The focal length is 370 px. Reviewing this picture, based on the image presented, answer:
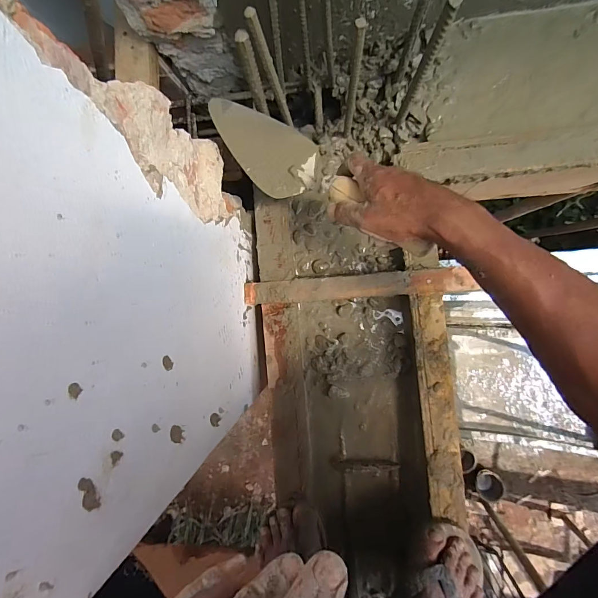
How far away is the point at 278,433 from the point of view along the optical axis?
21.93 inches

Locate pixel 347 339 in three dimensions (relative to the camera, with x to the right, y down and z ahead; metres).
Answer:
(0.074, 0.062, 0.589)

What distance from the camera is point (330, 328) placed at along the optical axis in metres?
0.59

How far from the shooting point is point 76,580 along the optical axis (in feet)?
0.67

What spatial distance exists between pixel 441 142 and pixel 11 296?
55.9cm

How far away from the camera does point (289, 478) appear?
55.4 centimetres

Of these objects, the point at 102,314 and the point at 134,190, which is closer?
the point at 102,314

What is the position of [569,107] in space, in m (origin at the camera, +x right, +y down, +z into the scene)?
(0.387, -0.276, 0.532)

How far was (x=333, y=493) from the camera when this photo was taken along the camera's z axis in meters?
0.62

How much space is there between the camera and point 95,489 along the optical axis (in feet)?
0.73

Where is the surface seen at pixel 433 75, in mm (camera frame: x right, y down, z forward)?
(203, -343, 557)

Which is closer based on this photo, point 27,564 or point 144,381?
point 27,564

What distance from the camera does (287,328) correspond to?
1.819 feet

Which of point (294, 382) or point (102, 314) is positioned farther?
point (294, 382)

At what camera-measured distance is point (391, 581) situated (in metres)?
0.63

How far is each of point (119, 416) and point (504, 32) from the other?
706 mm

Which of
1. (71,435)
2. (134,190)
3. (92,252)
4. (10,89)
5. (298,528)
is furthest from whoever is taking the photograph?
(298,528)

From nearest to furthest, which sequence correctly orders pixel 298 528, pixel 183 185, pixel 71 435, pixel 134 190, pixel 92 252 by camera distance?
pixel 71 435 → pixel 92 252 → pixel 134 190 → pixel 183 185 → pixel 298 528

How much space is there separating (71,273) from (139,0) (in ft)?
1.45

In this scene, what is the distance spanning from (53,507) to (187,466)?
0.531 feet

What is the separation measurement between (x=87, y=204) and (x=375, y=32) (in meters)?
0.55

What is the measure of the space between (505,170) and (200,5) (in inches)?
18.73

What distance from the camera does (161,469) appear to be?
0.30 metres
